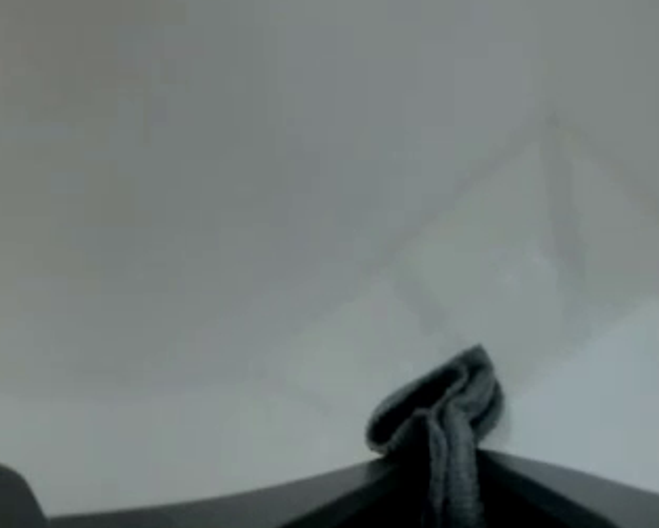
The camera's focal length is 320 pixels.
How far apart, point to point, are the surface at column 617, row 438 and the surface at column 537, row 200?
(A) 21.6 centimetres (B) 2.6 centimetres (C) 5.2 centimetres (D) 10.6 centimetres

(D)

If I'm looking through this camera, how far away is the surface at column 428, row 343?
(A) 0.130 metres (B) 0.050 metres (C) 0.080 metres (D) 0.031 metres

(A)

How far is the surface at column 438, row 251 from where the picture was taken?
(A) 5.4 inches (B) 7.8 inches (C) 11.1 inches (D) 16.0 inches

(A)

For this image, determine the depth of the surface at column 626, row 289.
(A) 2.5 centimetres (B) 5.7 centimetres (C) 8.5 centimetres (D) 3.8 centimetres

(C)

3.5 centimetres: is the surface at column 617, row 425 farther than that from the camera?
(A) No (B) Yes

(B)

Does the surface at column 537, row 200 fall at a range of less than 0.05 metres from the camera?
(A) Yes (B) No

(B)

